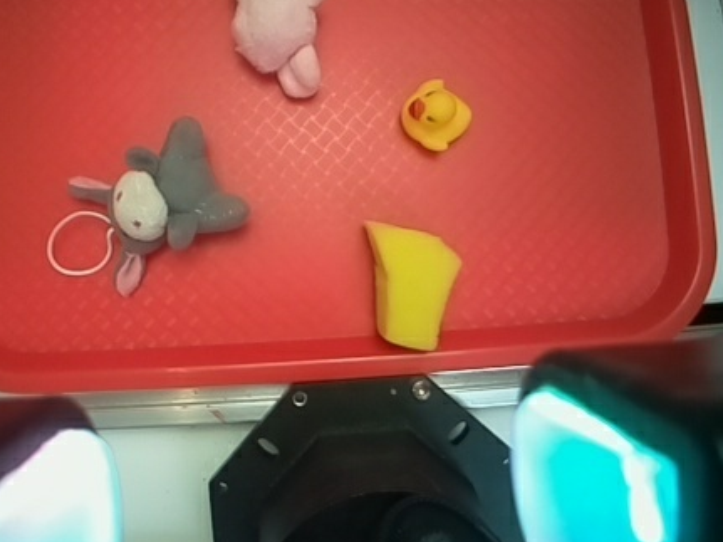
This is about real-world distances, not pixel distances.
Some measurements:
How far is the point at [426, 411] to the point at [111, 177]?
198 mm
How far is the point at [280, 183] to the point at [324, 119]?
41 mm
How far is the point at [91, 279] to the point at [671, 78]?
324 mm
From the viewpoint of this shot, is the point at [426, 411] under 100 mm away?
no
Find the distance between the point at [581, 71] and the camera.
302 mm
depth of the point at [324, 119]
287 mm
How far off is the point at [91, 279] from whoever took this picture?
274 mm
